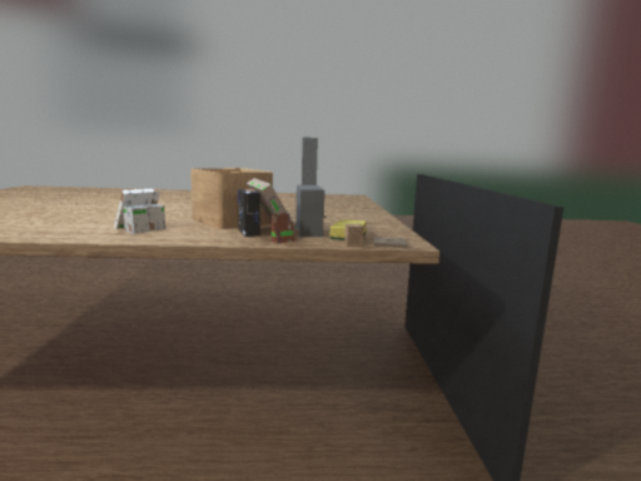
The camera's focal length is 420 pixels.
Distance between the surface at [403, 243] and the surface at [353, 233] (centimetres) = 11.3
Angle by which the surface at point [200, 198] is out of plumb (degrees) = 0
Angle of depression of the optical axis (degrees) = 13
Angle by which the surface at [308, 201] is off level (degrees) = 90
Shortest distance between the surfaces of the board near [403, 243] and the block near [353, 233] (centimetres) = 2.7
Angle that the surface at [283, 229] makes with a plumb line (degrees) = 20
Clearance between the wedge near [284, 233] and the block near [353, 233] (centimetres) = 11.2
